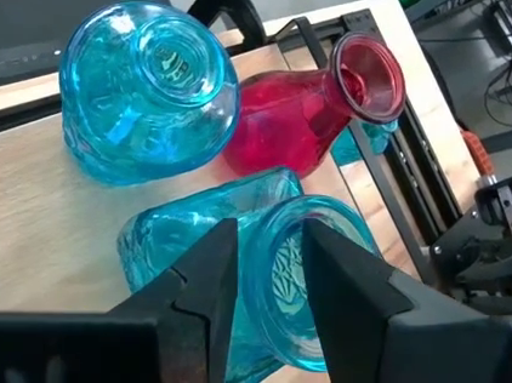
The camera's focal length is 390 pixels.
- gripper to the teal vase at x=249, y=268 move?? left right up down fwd back
Use centimetres. Positive means right and down and forward.
= (-0.7, 0.7, -0.5)
